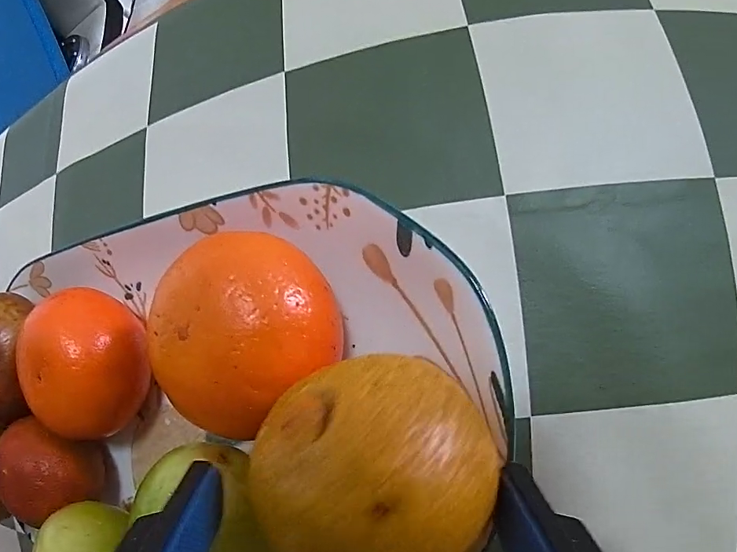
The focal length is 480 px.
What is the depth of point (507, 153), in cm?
15.7
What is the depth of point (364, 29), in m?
0.176
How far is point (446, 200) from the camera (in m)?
0.165
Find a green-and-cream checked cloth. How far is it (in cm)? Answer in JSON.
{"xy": [633, 124], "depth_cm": 14.0}
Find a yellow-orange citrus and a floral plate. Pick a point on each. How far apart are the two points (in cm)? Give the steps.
Yellow-orange citrus: at (375, 475), depth ~ 9.5 cm
Floral plate: at (423, 275), depth ~ 14.3 cm
Gap across the image ~ 5.0 cm
Depth gap = 14.3 - 9.5 = 4.8 cm
Total distance = sqrt(gap across the image**2 + depth gap**2) = sqrt(5.0**2 + 4.8**2) = 6.9 cm
